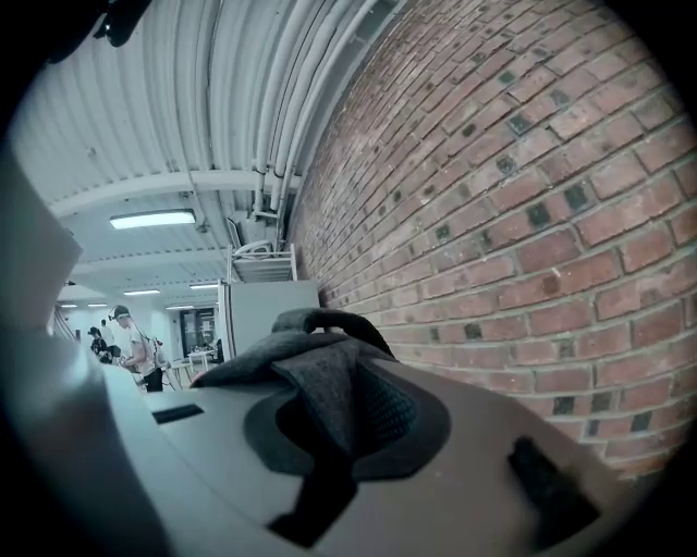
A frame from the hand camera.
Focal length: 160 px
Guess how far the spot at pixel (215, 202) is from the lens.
around 1.71 metres
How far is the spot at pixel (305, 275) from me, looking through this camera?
around 1.51 metres
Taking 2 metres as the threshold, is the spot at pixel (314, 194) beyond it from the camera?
no
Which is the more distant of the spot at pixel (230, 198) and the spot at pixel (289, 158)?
the spot at pixel (230, 198)
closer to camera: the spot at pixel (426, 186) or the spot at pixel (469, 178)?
the spot at pixel (469, 178)
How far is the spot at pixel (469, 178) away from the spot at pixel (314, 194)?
around 1.13 metres
